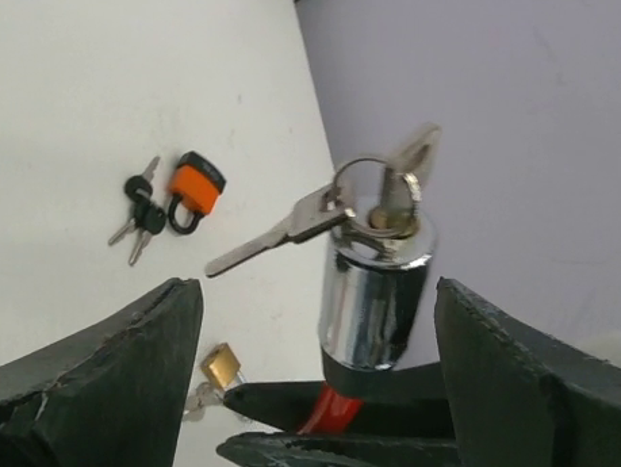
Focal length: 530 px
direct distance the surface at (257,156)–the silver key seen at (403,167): 47.9 cm
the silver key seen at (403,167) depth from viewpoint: 11.0 cm
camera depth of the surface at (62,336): 35.4 cm
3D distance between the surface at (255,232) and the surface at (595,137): 38.4 cm
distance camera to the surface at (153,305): 11.8 cm
